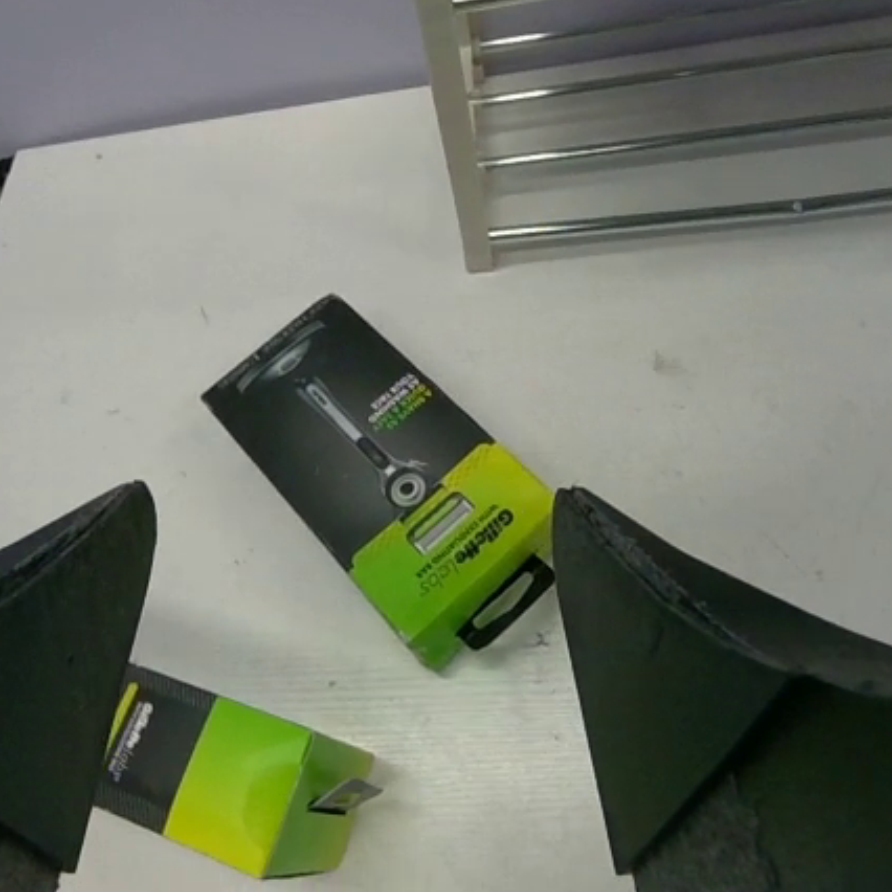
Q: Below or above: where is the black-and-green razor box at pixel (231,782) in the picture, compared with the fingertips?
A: below
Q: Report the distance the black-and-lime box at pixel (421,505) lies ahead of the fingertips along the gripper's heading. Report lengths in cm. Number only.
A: 13.2
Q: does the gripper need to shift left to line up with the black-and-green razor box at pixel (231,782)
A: yes
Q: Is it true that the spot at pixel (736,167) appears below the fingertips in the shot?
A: no
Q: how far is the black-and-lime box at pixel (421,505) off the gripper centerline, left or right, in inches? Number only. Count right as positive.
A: 0.8
